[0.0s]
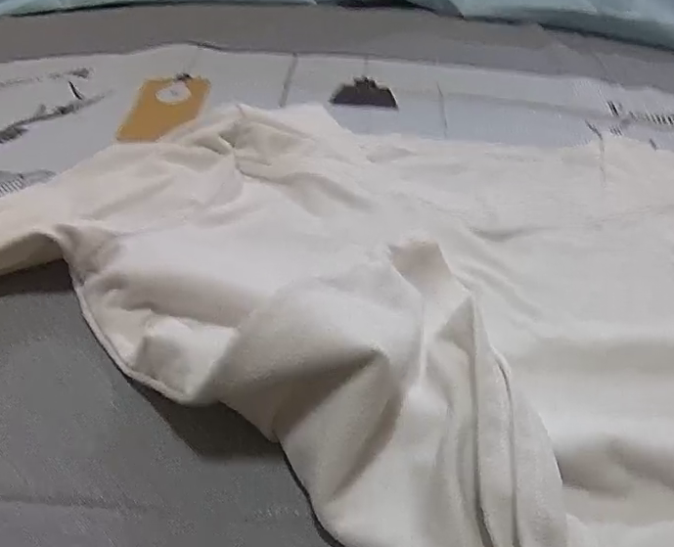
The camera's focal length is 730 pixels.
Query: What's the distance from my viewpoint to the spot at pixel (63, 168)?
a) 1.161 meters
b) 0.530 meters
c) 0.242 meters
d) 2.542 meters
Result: b
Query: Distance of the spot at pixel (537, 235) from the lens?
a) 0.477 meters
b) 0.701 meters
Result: a
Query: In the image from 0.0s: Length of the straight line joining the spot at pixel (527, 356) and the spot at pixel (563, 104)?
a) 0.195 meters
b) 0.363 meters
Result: b
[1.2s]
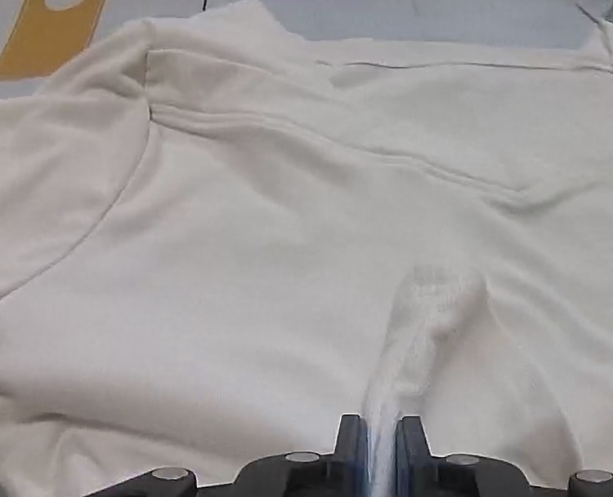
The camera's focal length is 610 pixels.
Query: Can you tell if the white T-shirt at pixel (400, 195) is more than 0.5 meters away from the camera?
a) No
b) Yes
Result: a
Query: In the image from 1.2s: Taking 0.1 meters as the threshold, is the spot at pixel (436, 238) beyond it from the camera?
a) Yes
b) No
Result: a
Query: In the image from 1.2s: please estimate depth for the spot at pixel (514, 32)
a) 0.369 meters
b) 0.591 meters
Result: a
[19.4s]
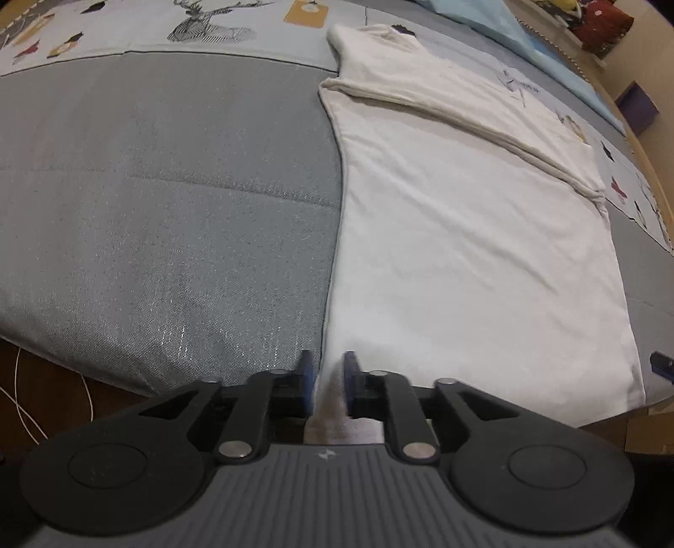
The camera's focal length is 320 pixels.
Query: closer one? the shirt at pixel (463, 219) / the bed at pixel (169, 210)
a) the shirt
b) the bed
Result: b
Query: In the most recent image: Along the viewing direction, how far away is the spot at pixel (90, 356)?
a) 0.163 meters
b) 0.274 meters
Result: a
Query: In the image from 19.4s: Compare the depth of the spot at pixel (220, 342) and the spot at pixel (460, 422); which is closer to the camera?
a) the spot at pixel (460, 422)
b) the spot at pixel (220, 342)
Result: a
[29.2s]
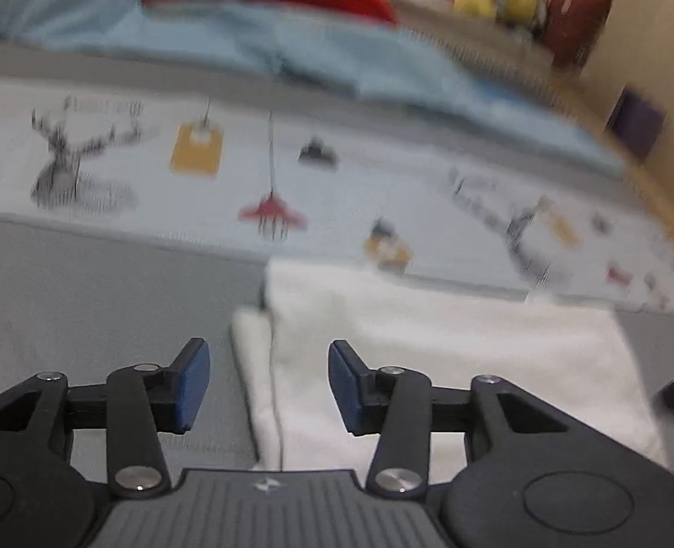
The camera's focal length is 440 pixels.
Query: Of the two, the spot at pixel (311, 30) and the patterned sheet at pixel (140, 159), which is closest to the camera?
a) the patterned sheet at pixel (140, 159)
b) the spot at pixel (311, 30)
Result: a
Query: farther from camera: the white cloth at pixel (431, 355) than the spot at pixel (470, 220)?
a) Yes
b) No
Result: b
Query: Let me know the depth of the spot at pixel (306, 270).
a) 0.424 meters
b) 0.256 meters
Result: a
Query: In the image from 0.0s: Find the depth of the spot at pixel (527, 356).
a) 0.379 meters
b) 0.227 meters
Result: a
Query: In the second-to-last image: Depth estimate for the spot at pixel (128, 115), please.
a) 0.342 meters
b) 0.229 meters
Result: b
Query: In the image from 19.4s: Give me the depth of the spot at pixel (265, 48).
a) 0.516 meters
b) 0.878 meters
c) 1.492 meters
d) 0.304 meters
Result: d
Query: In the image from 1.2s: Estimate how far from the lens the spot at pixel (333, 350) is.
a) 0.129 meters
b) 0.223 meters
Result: b
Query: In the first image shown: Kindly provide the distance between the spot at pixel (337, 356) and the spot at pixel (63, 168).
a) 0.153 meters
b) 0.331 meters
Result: b
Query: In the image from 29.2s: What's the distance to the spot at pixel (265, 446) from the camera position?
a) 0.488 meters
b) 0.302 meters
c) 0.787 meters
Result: b
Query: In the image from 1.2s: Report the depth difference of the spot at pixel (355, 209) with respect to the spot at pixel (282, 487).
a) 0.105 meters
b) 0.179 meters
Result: b
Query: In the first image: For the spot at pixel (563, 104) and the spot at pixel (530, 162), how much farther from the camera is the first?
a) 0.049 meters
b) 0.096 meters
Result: b
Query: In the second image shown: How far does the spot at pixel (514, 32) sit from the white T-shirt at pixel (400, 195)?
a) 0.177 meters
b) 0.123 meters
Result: a
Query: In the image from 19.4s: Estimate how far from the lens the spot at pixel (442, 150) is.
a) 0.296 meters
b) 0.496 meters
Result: a
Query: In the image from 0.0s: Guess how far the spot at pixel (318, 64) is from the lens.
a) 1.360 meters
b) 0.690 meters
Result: b
